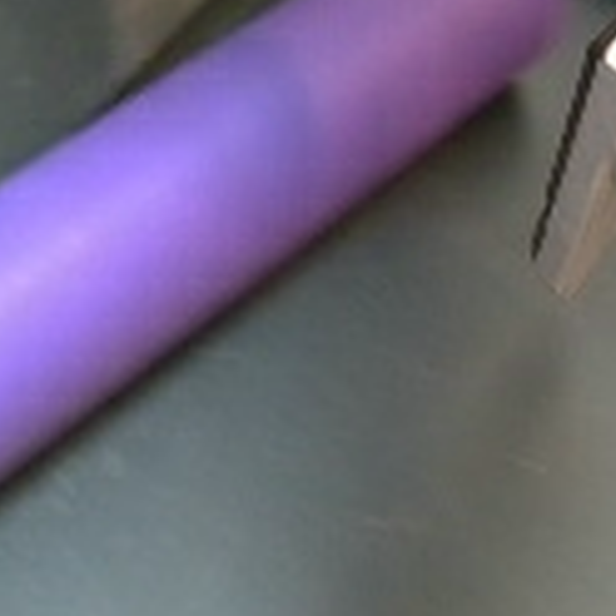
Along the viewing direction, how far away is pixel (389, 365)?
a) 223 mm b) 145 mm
b
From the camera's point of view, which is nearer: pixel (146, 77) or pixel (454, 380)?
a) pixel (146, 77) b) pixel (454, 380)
b
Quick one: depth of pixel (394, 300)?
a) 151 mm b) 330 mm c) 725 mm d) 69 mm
a
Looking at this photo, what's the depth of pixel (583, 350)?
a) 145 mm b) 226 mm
a
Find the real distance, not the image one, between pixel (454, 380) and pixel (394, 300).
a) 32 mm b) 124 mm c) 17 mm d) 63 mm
c
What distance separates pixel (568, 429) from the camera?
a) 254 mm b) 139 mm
b
